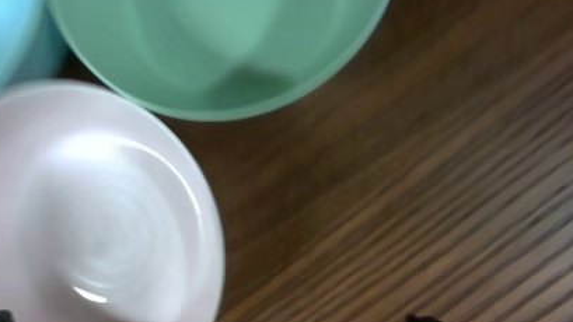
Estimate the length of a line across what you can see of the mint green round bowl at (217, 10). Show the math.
Real size ≈ 10.8 cm
Edge pixels: (56, 18), (378, 18)
Apparent size = 378 - 56 = 322 px
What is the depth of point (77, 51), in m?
0.154
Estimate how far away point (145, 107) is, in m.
0.153
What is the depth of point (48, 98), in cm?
16.5
